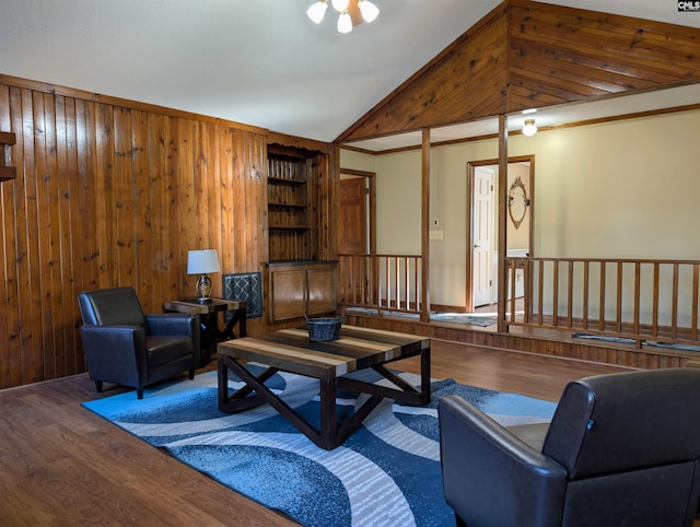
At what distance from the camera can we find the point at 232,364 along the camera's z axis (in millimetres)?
3205

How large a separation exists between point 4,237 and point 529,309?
5402 millimetres

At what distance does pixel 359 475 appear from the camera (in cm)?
239

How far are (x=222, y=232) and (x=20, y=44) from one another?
248 centimetres

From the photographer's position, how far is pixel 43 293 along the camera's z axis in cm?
401

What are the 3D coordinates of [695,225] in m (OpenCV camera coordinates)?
(3.77, -0.41, 5.27)

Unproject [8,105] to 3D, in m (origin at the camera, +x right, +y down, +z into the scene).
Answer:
(-2.67, -1.24, 3.77)

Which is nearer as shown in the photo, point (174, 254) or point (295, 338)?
point (295, 338)

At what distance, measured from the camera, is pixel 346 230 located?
809 cm

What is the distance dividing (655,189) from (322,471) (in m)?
5.10

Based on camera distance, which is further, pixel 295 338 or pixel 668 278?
pixel 668 278

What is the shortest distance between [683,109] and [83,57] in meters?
5.92

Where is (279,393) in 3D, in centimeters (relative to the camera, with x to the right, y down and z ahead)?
(-54, 100, 370)

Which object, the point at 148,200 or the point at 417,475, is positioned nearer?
the point at 417,475

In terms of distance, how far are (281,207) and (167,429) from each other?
4208mm

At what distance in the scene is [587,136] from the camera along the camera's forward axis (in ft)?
19.3

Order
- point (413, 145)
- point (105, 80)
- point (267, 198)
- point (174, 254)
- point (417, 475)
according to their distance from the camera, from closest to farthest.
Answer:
point (417, 475), point (105, 80), point (174, 254), point (267, 198), point (413, 145)

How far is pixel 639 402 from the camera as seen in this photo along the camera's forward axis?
1.37 meters

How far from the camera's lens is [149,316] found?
4223mm

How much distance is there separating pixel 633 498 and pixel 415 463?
1209 mm

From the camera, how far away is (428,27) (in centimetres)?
486

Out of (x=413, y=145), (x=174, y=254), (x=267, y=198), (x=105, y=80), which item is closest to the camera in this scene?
(x=105, y=80)

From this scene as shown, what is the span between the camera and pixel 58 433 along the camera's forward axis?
9.79ft
